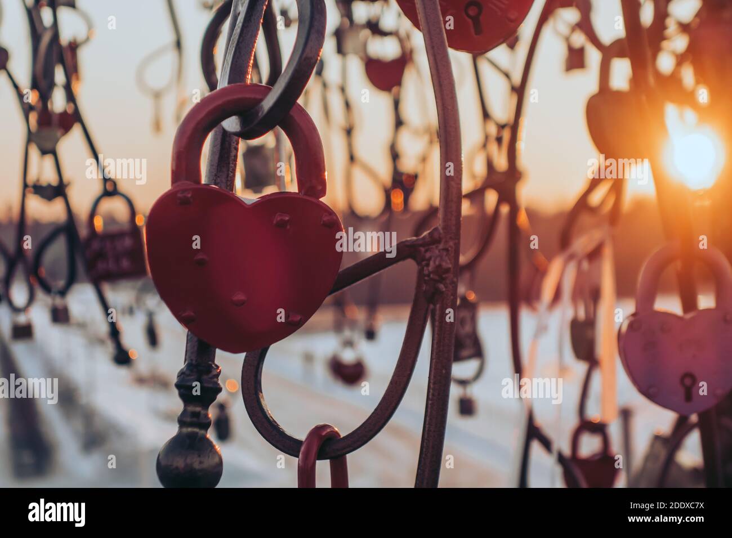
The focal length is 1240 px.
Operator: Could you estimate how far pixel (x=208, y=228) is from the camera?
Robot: 47.0 cm
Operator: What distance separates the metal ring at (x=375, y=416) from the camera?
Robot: 51.8 cm
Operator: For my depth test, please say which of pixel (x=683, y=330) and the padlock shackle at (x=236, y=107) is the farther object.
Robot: pixel (x=683, y=330)
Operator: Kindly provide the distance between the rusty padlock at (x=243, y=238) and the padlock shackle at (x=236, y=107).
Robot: 5.1 cm
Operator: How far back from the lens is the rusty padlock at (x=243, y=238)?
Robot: 47.5 cm
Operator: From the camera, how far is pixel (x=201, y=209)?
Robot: 46.8 cm
